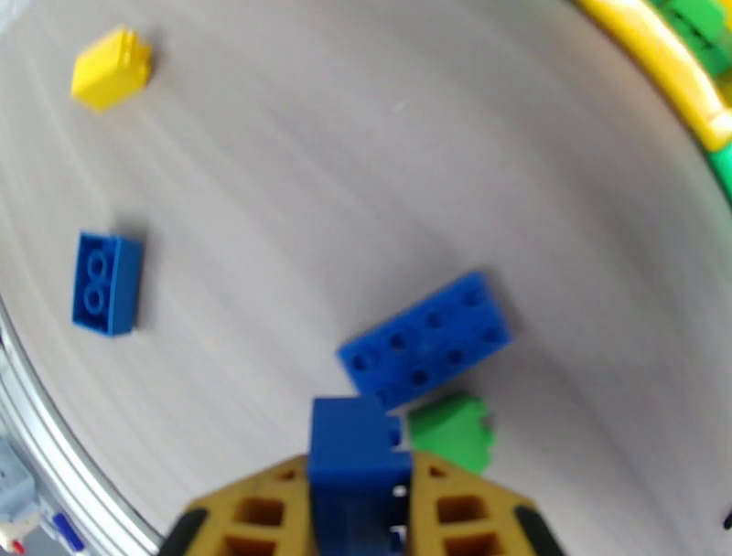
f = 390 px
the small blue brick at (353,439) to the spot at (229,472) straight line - 12.2 cm
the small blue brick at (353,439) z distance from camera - 8.4 cm
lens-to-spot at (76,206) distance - 17.3 cm
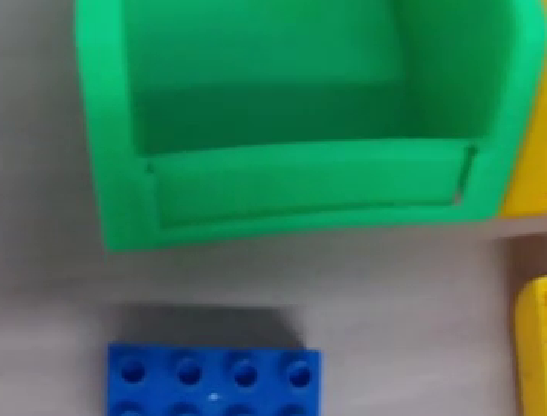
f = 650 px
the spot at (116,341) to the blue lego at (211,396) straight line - 3.8 cm
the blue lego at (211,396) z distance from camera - 17.7 cm
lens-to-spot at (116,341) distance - 19.3 cm
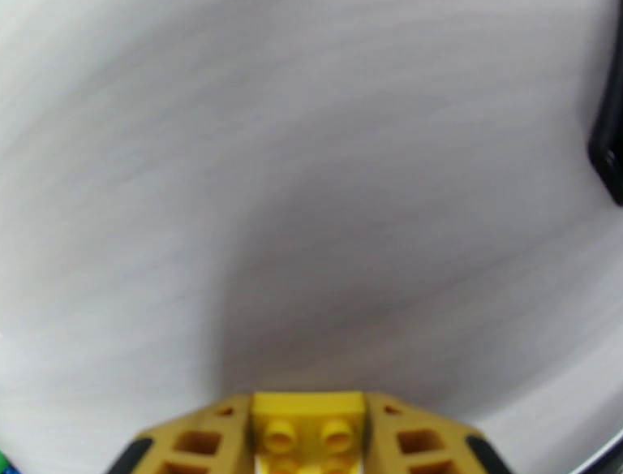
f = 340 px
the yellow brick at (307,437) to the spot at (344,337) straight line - 2.9 cm
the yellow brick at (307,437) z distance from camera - 7.6 cm
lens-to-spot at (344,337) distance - 8.7 cm
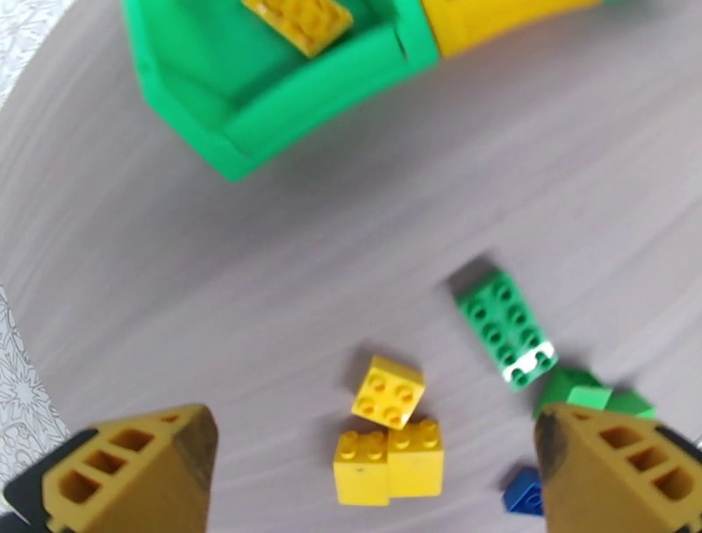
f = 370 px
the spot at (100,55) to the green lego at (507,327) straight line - 35.6 cm
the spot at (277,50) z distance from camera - 18.7 cm
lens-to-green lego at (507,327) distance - 18.0 cm
